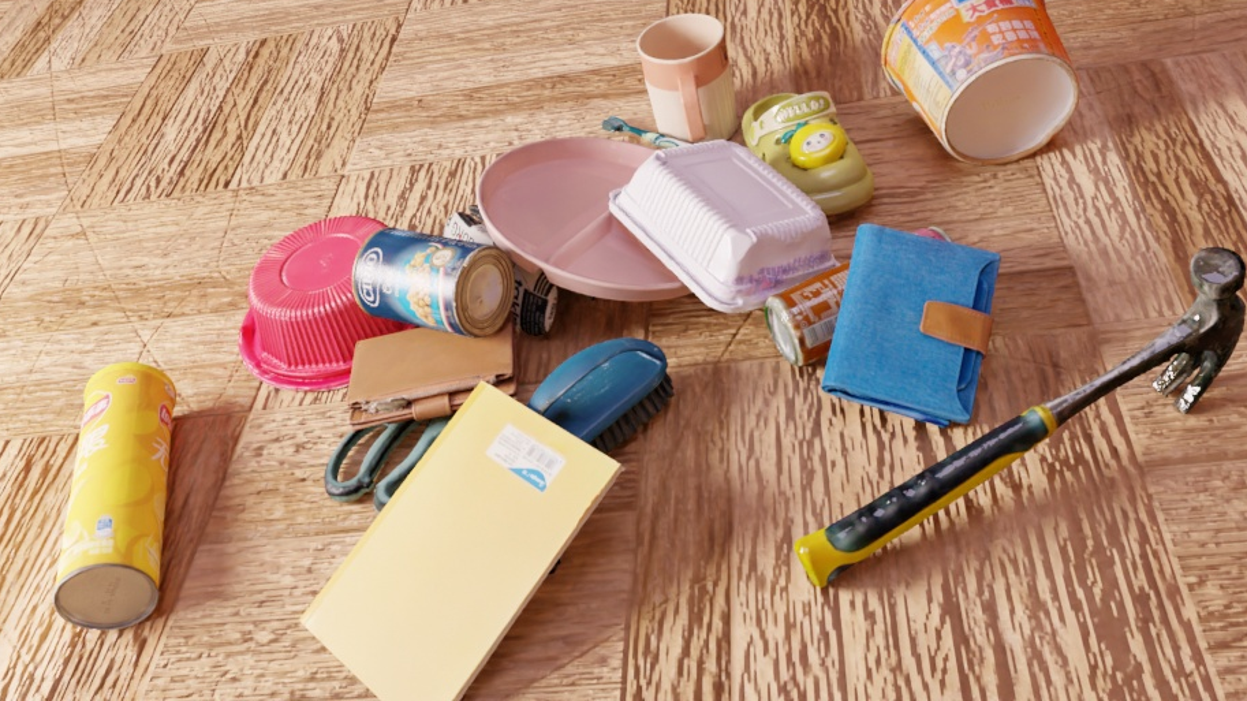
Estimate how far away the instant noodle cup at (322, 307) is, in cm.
109.4
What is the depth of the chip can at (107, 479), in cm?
95.0
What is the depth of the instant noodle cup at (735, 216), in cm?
101.4
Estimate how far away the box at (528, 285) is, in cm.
108.0
